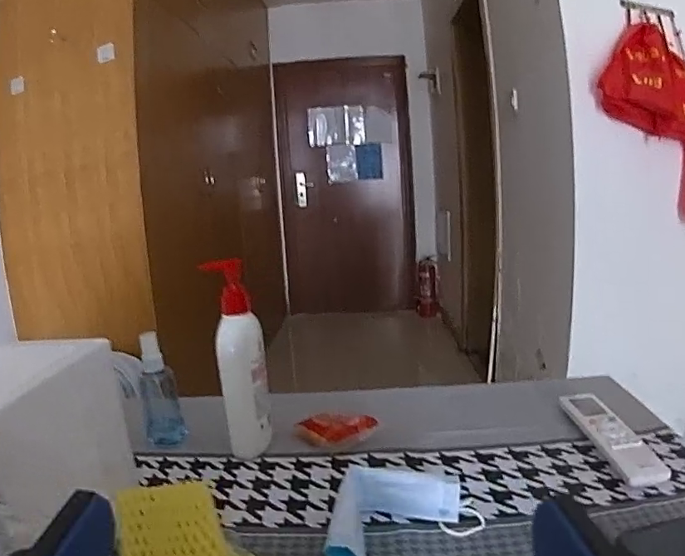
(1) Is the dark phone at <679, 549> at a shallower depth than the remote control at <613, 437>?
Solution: yes
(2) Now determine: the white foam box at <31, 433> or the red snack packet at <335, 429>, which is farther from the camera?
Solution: the red snack packet
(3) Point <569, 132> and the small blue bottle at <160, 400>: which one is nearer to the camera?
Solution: the small blue bottle at <160, 400>
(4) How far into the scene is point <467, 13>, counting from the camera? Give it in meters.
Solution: 2.398 m
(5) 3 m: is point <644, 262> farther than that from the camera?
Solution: no
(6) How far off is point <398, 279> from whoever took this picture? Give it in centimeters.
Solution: 403.6 cm
